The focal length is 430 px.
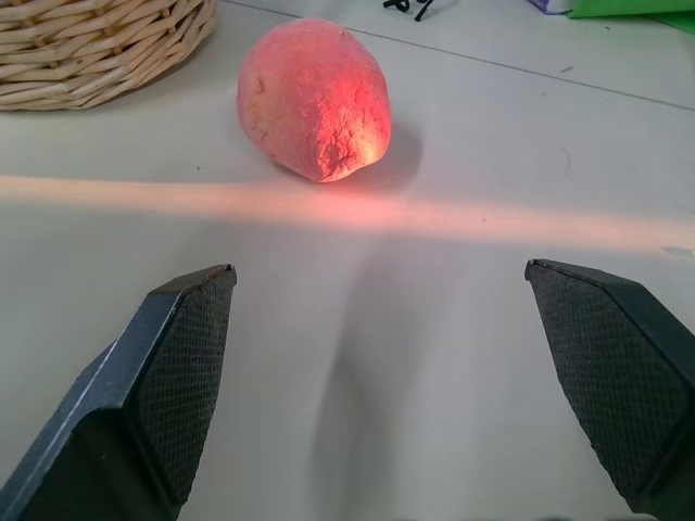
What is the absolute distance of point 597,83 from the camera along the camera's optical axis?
11.56 inches

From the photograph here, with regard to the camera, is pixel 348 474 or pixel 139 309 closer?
pixel 139 309

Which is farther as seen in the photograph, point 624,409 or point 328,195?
point 328,195

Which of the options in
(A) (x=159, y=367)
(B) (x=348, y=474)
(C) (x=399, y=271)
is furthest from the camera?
(C) (x=399, y=271)

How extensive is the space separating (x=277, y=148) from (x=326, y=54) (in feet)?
0.139

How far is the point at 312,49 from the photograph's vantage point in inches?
6.71

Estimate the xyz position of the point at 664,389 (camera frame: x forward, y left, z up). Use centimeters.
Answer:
(6.0, -4.6, -1.8)

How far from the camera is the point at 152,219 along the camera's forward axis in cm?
18.2

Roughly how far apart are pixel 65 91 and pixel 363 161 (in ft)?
0.493

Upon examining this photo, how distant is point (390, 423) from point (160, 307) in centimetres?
8.9

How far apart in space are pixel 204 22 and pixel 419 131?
0.143 m

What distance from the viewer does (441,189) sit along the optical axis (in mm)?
212

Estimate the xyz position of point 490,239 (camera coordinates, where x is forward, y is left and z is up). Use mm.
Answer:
(192, -66, 9)

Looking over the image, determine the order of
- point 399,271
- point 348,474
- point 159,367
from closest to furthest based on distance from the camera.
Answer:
1. point 159,367
2. point 348,474
3. point 399,271

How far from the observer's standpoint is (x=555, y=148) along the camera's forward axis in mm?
243

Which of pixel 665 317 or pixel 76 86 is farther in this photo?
pixel 76 86

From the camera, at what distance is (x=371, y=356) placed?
0.148m

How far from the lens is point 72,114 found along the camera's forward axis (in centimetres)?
22.7

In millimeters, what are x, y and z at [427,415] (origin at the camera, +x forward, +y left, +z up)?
(135, -27, -49)

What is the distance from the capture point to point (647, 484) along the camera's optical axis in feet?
0.208

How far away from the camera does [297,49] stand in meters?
0.170
